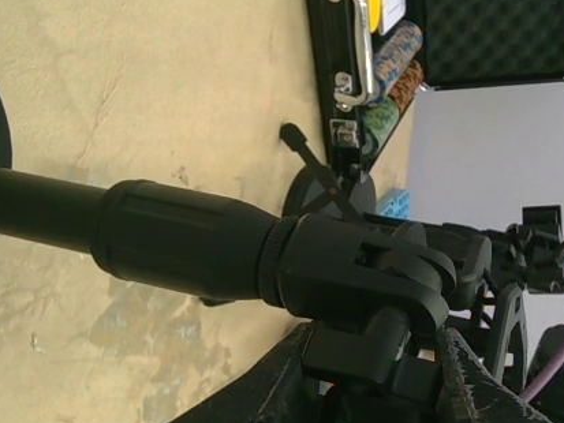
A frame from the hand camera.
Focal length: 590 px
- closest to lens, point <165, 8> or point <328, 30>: point <165, 8>
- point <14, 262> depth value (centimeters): 28
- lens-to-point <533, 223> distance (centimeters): 55
